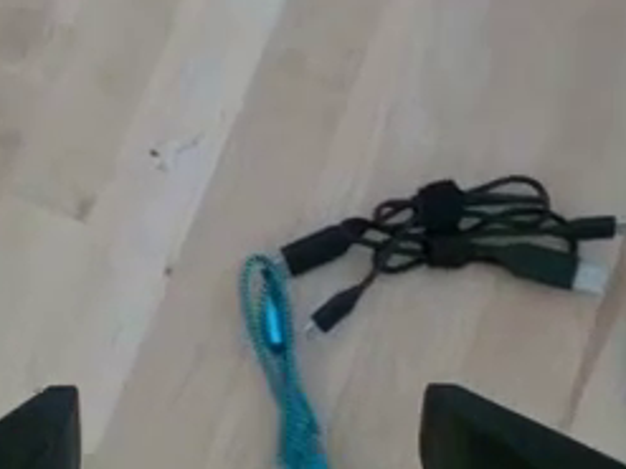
> How far off is the surface at (148, 191) from whoever took this picture?
A. 84 mm
B. 181 mm
C. 843 mm
D. 390 mm
D
> Determine the distance from the surface at (416, 290) to the surface at (300, 368).
A. 65 mm
B. 124 mm
A
> distance camera the surface at (1, 242)
A. 786 mm
B. 379 mm
C. 546 mm
B
> Using depth, how far is the surface at (82, 204) from the surface at (452, 328)?
A. 183 mm
B. 344 mm
A
> What's the depth of the surface at (300, 368) in this frame?
A. 379 mm
B. 815 mm
A
> Is the surface at (82, 204) nearer than 600 mm to the camera or not?
A. Yes
B. No
A
